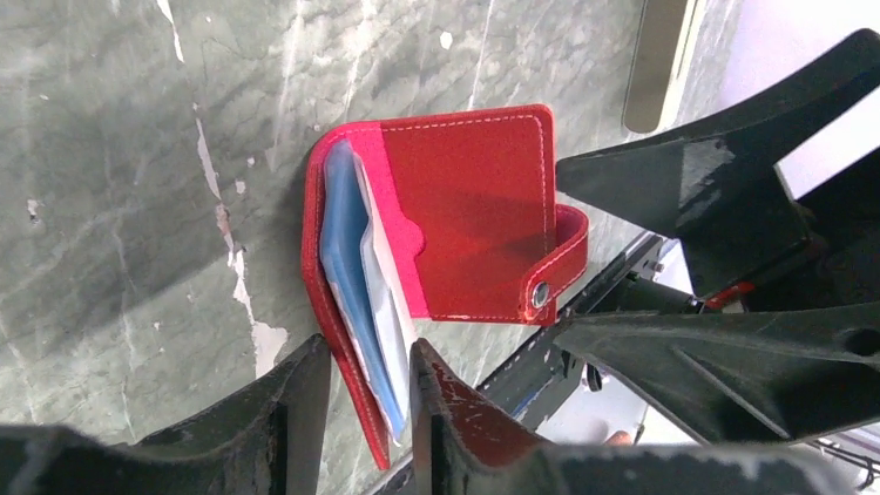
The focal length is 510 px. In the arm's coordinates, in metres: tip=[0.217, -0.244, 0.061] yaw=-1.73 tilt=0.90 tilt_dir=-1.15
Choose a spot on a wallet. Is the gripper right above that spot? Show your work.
Wallet: at (485, 239)
Going straight down, the gripper lands at: (332, 324)
Offset right in the image ≈ 0.069 m
Offset up in the image ≈ 0.013 m
Image right, in the arm's axes = (cos(yaw), sin(yaw)) = (cos(-1.73), sin(-1.73)) = (-0.159, -0.987)
Image up, in the arm's axes = (-sin(yaw), cos(yaw)) = (0.987, -0.159)
Move = offset right × image right + offset up × image up = 0.069 × (-0.159, -0.987) + 0.013 × (0.987, -0.159) = (0.002, -0.070) m
Goal = tip + move = (0.217, -0.244) + (0.002, -0.070) = (0.219, -0.314) m
Distance to move = √(0.002² + (-0.070)²) = 0.070 m
Lined up (within 0.02 m)? 0.070 ≥ 0.02, so no
